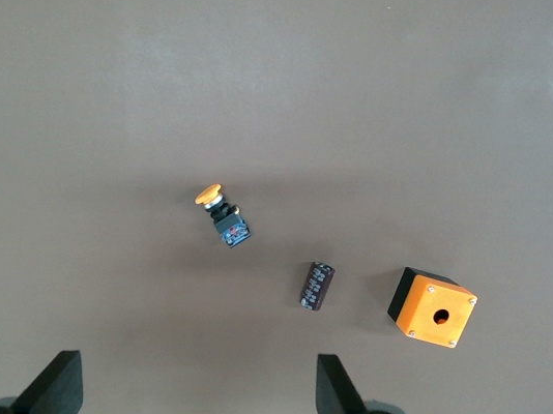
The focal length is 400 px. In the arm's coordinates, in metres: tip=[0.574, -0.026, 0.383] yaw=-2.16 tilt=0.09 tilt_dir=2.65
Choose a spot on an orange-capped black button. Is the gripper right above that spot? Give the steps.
Orange-capped black button: pixel (225, 217)
Going straight down, the gripper lands at: (215, 207)
Offset right in the image ≈ 0.013 m
Offset up in the image ≈ -0.014 m
Image right, in the arm's axes = (cos(yaw), sin(yaw)) = (cos(-2.16), sin(-2.16)) = (-0.556, -0.831)
Image up, in the arm's axes = (-sin(yaw), cos(yaw)) = (0.831, -0.556)
Move = offset right × image right + offset up × image up = 0.013 × (-0.556, -0.831) + (-0.014) × (0.831, -0.556) = (-0.019, -0.003) m
New position = tip + move = (0.574, -0.026) + (-0.019, -0.003) = (0.555, -0.029) m
Distance to move = √((-0.019)² + (-0.003)²) = 0.019 m
Lined up (within 0.02 m)? 0.019 < 0.02, so yes
